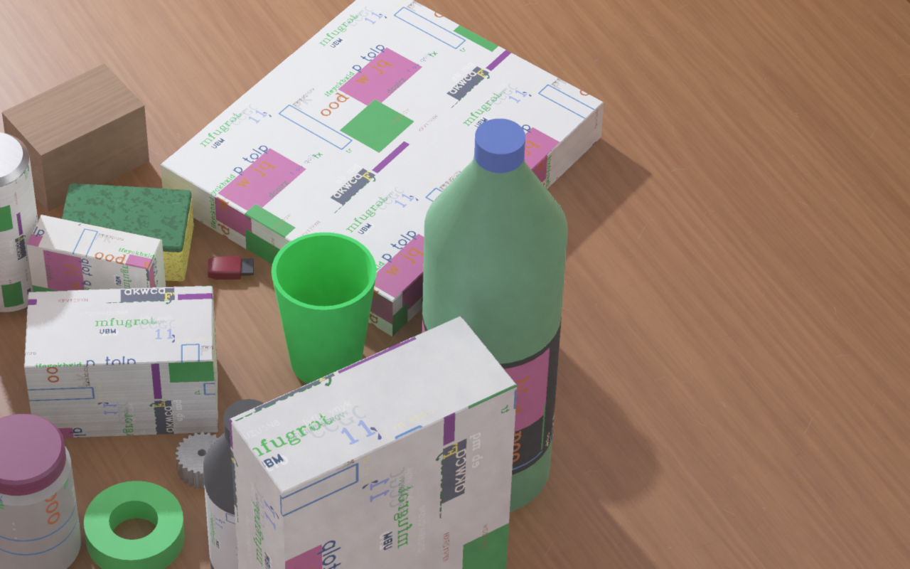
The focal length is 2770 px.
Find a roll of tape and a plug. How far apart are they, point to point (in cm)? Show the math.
Roll of tape: at (129, 507), depth ≈ 182.3 cm
Plug: at (229, 267), depth ≈ 197.2 cm
Gap in the image plane ≈ 16.7 cm
Depth gap = 197.2 - 182.3 = 14.9 cm
Straight-line distance = sqrt(gap in the image plane^2 + depth gap^2) = sqrt(16.7^2 + 14.9^2) = 22.4 cm
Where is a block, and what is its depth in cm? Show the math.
Position in the image: (79, 134)
Opposite edges: (58, 85), (105, 183)
Size in the image = sqrt((105 - 58)^2 + (183 - 85)^2) = 109 px
Real size ≈ 7.9 cm
Distance = focal length * real size / size in the image = 2770 * 7.9 / 109 = 200.8 cm
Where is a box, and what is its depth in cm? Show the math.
Position in the image: (123, 360)
Opposite edges: (25, 365), (217, 359)
Size in the image = sqrt((217 - 25)^2 + (365 - 359)^2) = 192 px
Real size ≈ 12.5 cm
Distance = focal length * real size / size in the image = 2770 * 12.5 / 192 = 180.3 cm
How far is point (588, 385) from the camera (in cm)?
191.7
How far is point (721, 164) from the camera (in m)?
2.06
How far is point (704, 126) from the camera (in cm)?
209.0
